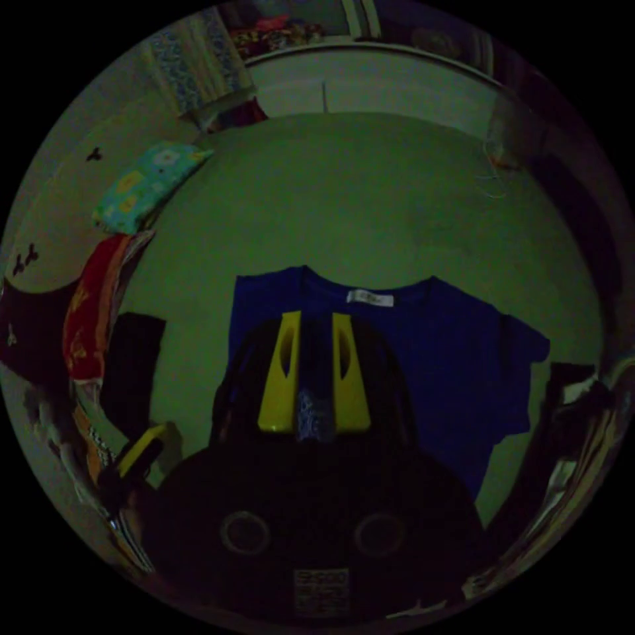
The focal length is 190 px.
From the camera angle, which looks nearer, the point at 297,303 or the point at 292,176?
the point at 297,303

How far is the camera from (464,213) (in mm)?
297

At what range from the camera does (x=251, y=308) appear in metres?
0.294

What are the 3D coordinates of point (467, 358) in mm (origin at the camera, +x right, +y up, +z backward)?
(230, -55, -219)

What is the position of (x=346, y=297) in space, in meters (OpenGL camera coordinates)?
(0.047, 0.037, -0.276)

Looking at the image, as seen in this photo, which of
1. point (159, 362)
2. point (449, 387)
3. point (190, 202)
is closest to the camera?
point (449, 387)

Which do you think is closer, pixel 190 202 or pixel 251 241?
pixel 251 241

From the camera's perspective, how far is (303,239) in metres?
0.327

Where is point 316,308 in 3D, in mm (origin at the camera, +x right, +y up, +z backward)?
(2, 19, -278)

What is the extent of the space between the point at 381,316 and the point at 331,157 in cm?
49.7

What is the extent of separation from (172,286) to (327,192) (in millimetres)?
427

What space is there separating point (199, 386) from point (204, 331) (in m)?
0.100

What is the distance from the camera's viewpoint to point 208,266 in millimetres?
354

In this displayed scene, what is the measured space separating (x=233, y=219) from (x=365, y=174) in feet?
1.145

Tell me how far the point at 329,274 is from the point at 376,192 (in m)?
0.245

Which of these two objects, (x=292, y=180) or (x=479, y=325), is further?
(x=292, y=180)

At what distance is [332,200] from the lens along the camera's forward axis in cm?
35.1

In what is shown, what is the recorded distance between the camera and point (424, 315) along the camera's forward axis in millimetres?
248

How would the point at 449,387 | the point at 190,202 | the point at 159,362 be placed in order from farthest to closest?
the point at 190,202 → the point at 159,362 → the point at 449,387

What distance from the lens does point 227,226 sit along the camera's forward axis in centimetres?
38.4

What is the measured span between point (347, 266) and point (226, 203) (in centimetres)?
40.3

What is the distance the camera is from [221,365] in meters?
0.281

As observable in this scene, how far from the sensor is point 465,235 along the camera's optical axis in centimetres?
28.0
